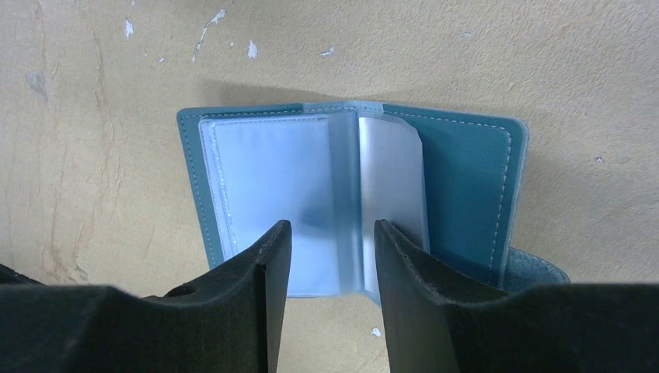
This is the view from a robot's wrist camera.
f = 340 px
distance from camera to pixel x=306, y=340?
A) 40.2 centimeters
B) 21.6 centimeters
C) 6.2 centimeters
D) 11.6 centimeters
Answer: B
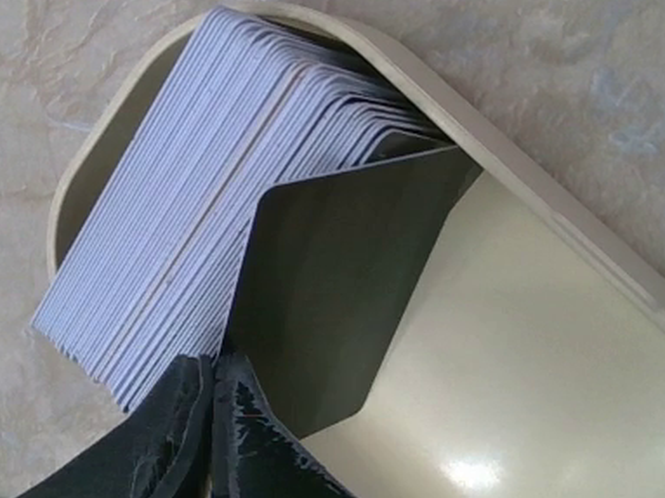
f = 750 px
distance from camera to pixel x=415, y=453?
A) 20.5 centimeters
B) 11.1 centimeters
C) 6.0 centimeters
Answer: A
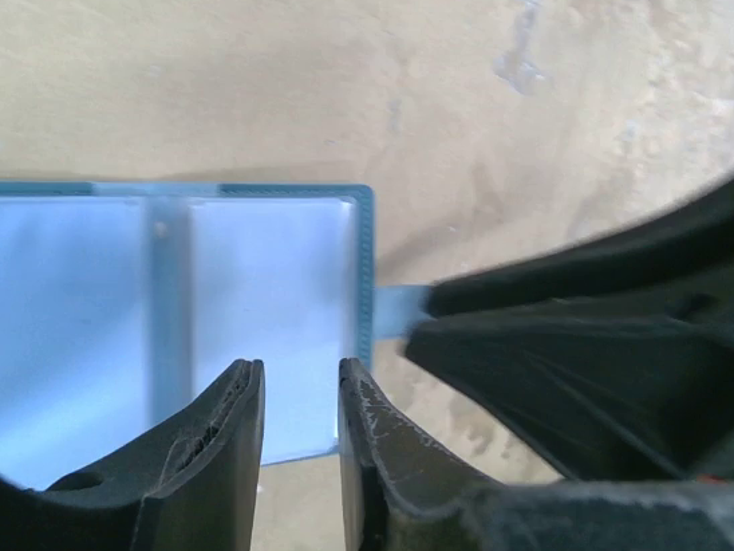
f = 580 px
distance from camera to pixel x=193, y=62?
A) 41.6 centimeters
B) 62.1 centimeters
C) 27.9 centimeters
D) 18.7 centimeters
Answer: D
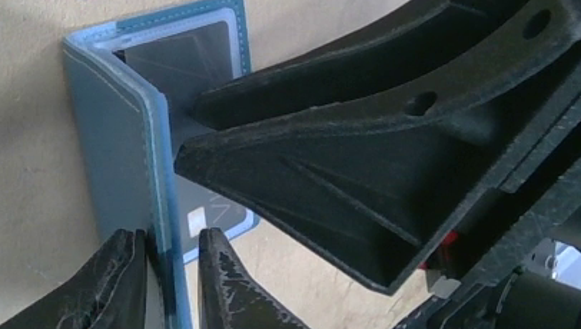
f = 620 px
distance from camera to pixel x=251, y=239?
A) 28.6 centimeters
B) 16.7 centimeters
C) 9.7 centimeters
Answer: A
